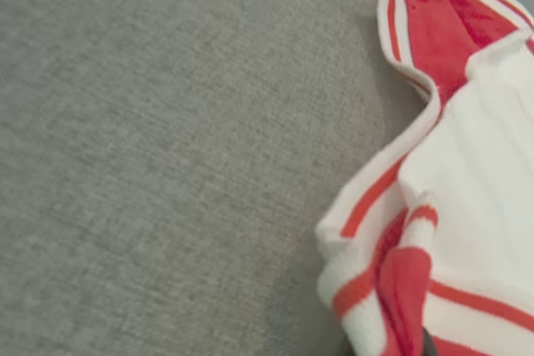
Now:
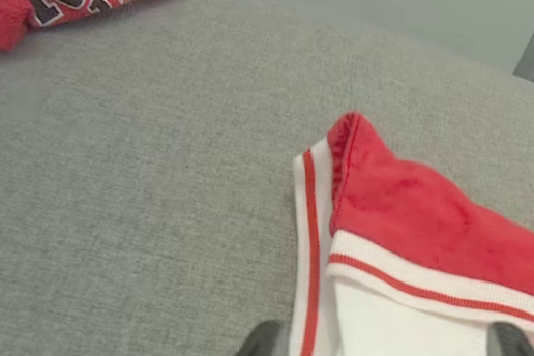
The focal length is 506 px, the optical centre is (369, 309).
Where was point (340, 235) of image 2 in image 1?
moved
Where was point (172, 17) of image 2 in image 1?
out of view
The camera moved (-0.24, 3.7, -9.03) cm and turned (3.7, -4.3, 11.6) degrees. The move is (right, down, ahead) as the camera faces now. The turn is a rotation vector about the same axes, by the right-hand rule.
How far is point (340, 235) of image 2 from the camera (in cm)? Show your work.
Same point in image 1: it moved, so can't triangulate
Depth ≈ 16.5 cm
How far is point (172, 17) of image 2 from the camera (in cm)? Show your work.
Same point in image 1: out of view, so can't triangulate
Depth ≈ 26.5 cm
